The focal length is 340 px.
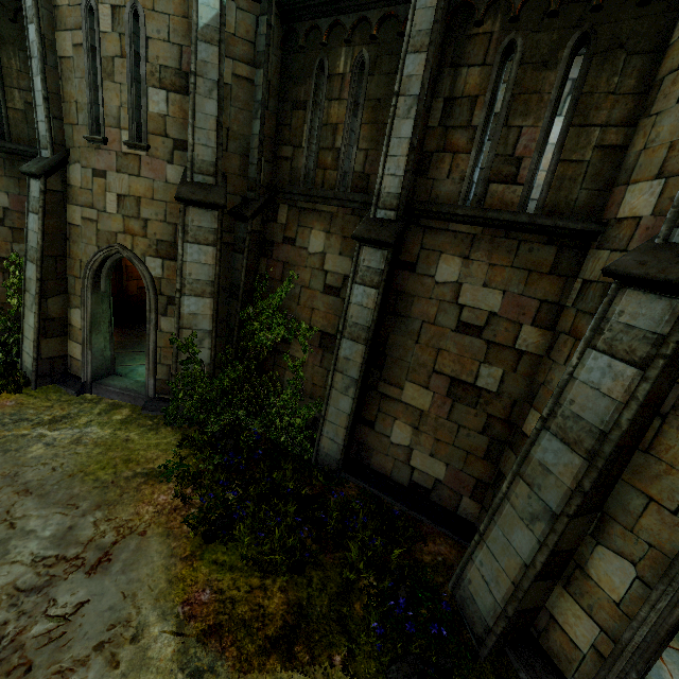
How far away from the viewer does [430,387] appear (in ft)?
22.2

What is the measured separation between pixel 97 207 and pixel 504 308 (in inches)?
362

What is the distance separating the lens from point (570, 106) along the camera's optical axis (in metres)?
5.09

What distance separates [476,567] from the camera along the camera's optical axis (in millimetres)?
5078

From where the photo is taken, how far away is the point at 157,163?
7.60 metres

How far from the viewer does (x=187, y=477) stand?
6645 mm

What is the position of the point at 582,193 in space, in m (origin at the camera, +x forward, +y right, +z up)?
(5.21, 3.74, 2.24)

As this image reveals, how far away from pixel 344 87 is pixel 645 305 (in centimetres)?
656

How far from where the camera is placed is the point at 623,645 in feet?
12.5

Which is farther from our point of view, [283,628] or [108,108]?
[108,108]

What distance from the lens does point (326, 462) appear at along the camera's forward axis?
25.2 ft

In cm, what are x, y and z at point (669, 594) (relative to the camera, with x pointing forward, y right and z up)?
(354, 345, -266)

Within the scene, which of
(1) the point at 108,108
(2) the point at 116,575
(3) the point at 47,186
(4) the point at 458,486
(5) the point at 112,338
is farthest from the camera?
(5) the point at 112,338

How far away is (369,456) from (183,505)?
3.83m

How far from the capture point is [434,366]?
6664mm

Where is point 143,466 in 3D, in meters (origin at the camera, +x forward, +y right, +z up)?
(6.90, -3.98, -2.58)

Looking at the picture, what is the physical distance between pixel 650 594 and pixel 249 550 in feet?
16.7

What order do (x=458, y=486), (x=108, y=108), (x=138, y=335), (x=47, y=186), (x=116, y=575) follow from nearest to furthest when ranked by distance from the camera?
(x=116, y=575) → (x=458, y=486) → (x=108, y=108) → (x=47, y=186) → (x=138, y=335)

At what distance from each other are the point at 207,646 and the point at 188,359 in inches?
216

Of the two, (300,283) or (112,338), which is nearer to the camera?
(300,283)

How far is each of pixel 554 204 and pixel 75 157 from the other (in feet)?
33.4

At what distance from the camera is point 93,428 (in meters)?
7.95
